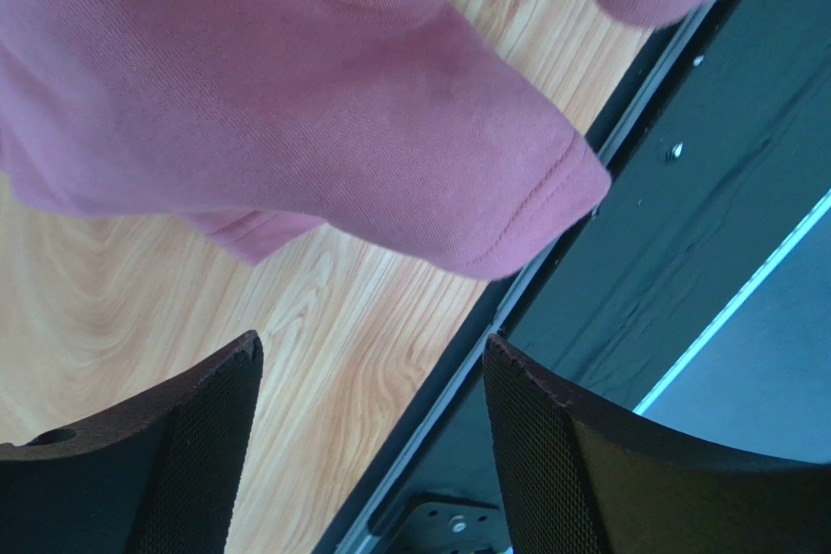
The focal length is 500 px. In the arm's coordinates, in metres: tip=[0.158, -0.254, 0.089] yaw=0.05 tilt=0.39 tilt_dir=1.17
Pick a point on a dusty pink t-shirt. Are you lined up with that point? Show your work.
Dusty pink t-shirt: at (268, 118)
Spot straight below the gripper: (340, 234)
Error right in the picture: about -0.024 m
Error up in the picture: about 0.061 m
Picture right, in the arm's axes = (cos(yaw), sin(yaw)) = (cos(0.05), sin(0.05)) = (0.999, 0.050)
Picture up, in the arm's axes = (-sin(yaw), cos(yaw)) = (-0.050, 0.999)
Move = error right * picture right + error up * picture up = -0.024 * (0.999, 0.050) + 0.061 * (-0.050, 0.999) = (-0.027, 0.060) m
Target = tip + move = (0.158, -0.254) + (-0.027, 0.060) = (0.131, -0.194) m
Distance to move = sqrt((-0.027)^2 + 0.060^2) = 0.066 m
Lined up (within 0.02 m)? 0.066 >= 0.02, so no
